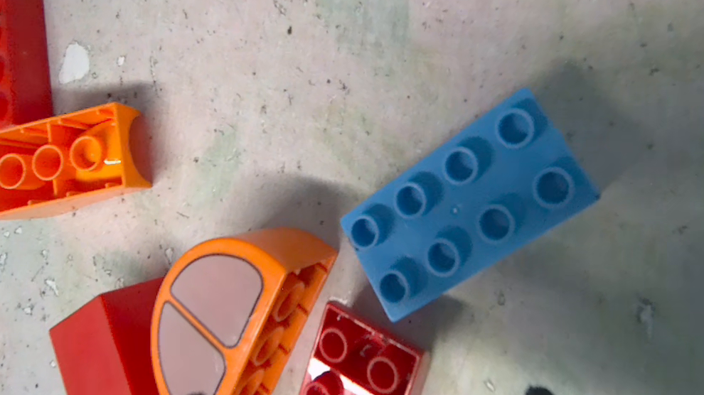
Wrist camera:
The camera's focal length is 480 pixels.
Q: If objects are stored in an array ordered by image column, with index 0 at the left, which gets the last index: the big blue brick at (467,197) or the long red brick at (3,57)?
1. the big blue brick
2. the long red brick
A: 1.
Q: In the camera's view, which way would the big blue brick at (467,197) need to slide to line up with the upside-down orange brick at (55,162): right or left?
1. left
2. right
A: 1.
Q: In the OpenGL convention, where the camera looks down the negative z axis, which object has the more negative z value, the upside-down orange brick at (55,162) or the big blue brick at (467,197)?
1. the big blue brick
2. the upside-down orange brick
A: 2.
